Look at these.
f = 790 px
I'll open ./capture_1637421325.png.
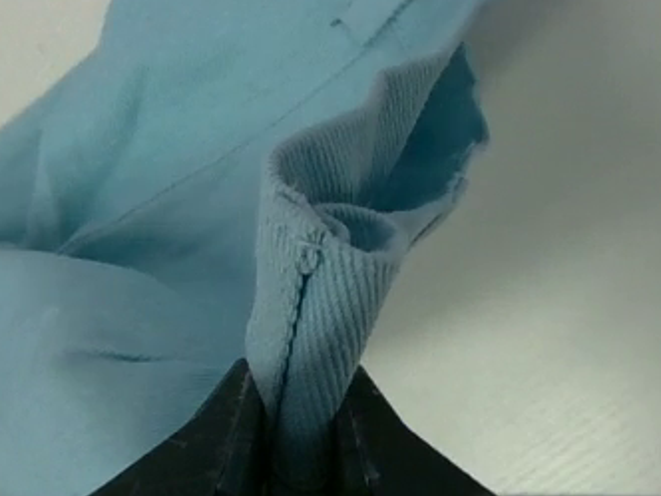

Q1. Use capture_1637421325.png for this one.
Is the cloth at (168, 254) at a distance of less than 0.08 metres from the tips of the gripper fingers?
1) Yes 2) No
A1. 2

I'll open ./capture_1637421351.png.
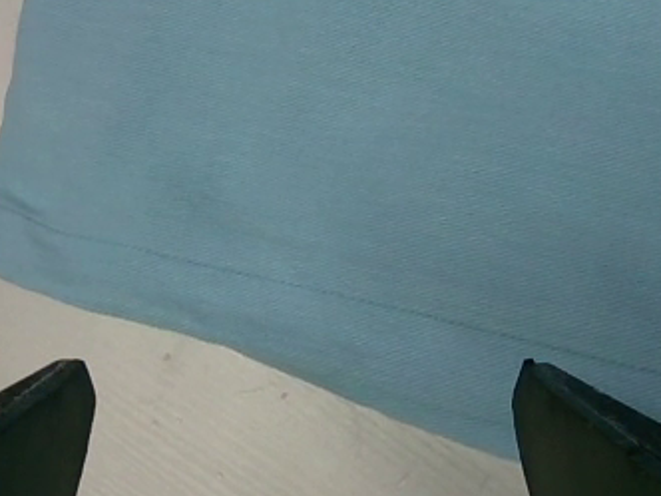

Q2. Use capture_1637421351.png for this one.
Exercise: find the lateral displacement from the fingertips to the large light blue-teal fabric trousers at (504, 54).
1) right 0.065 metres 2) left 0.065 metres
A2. 1

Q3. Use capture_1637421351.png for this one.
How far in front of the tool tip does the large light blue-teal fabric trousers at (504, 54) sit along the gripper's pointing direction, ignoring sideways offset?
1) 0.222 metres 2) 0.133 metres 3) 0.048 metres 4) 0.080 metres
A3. 2

